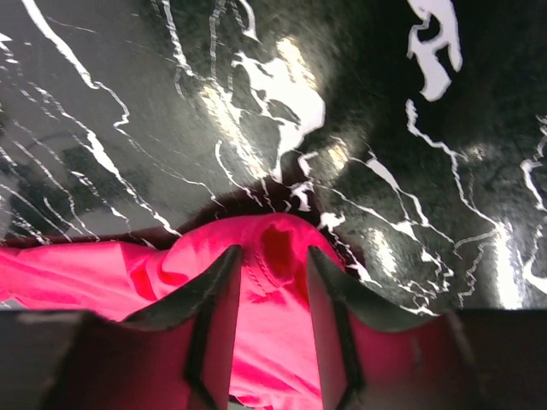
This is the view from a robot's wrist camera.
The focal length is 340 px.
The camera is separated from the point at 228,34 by 4.6 in.
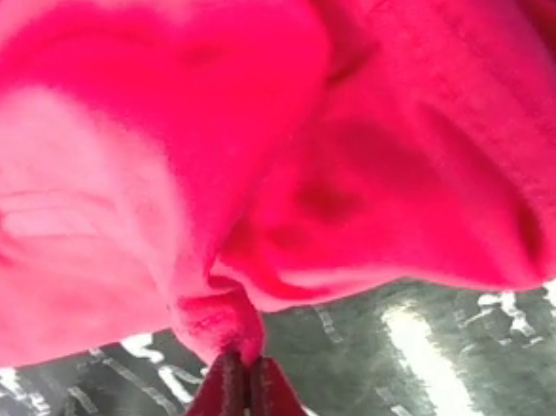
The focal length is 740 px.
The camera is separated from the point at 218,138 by 5.9 in.
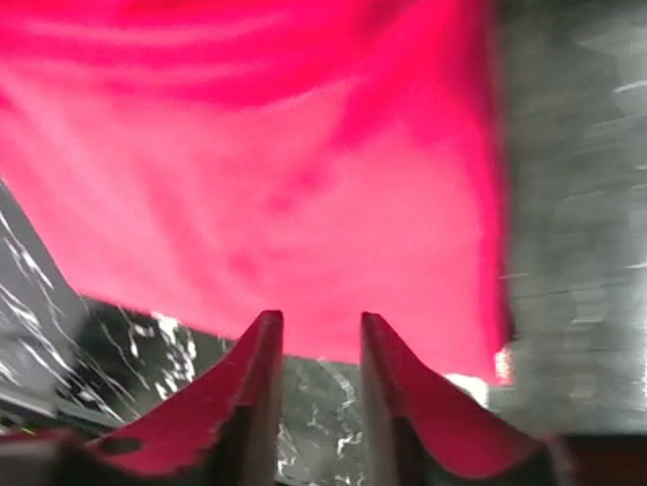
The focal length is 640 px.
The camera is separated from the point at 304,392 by 13.7 in.
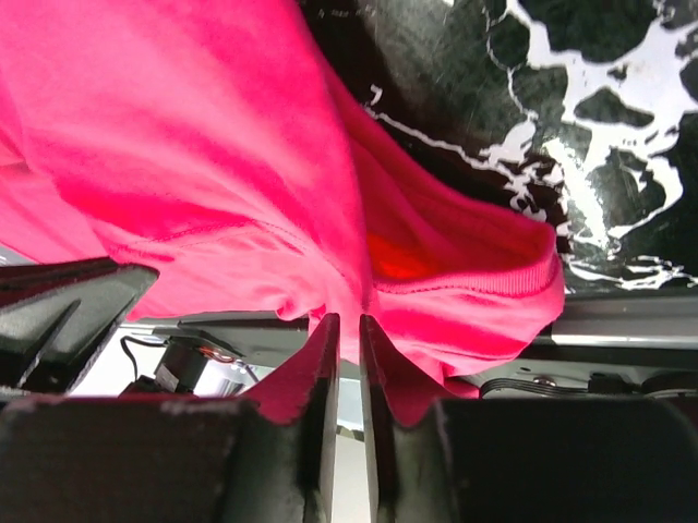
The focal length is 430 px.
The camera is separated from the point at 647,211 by 5.1 in.
